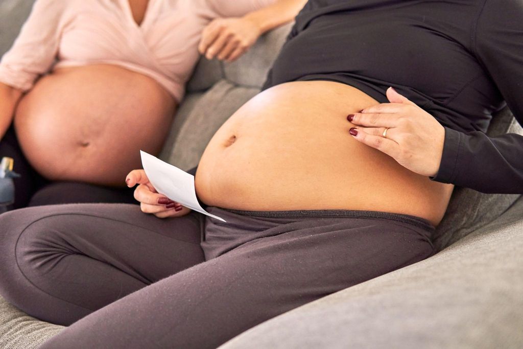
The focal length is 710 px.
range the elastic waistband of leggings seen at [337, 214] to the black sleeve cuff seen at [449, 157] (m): 0.188
